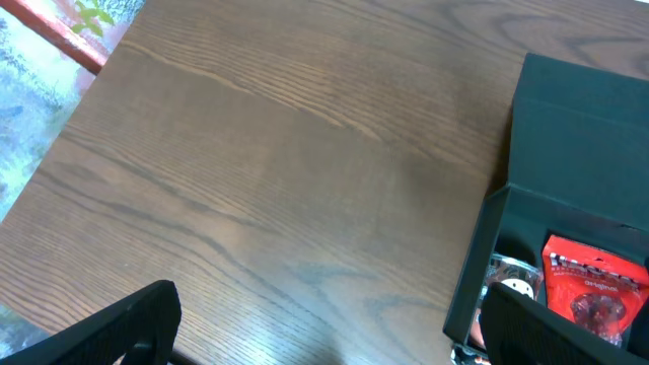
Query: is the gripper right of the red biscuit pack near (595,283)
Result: no
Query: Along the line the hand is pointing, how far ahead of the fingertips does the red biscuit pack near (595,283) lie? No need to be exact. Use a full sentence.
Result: To be level with the red biscuit pack near (595,283), the gripper must still advance 21 cm.
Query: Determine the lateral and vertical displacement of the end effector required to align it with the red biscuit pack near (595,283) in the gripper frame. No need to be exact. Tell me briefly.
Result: It's 30 cm to the right and 19 cm down.
